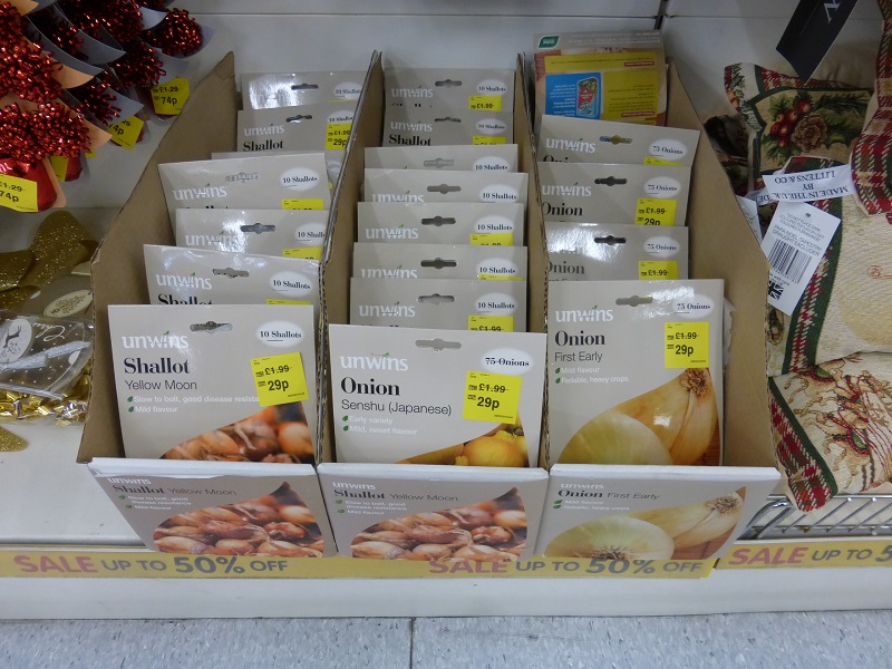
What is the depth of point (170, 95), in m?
0.67
